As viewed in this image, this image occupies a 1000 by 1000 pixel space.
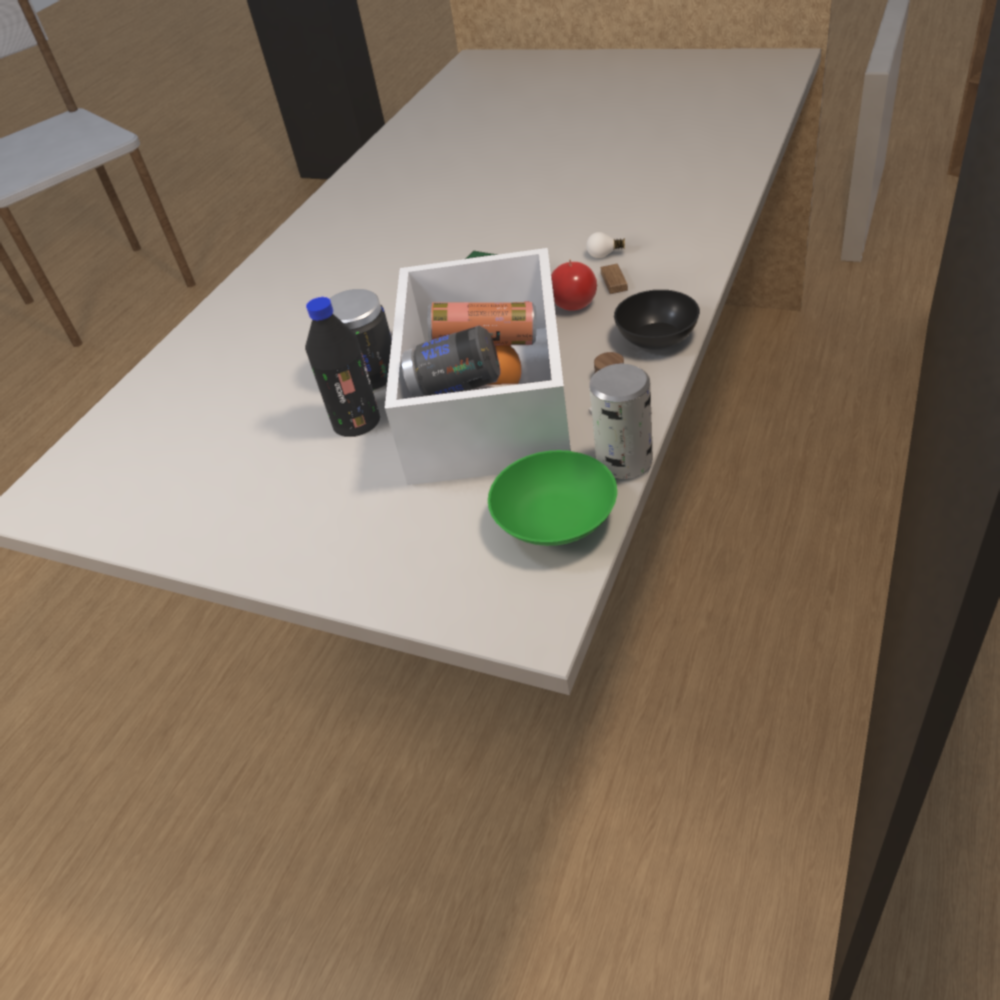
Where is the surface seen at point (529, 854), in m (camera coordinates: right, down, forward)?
(0.045, 0.543, 1.419)

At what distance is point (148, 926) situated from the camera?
4.666 feet

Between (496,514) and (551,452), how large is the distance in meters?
0.106

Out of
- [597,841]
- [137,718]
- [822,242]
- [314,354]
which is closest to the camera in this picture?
[314,354]

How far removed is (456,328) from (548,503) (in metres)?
0.254

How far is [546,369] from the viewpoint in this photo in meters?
1.236

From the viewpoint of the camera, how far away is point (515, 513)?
1046 mm

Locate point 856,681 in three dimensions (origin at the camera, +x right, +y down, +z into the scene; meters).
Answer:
(0.597, 0.304, 1.551)

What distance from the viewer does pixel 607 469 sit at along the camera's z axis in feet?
3.391

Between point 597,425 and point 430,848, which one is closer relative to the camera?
point 597,425

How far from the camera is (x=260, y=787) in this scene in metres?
1.567

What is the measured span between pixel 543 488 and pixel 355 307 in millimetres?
360

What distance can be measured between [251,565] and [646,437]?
1.545ft

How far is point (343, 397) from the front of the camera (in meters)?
1.151

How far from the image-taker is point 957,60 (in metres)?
3.210

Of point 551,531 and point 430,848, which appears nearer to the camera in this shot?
point 551,531

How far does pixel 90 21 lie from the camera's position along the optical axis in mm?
5134
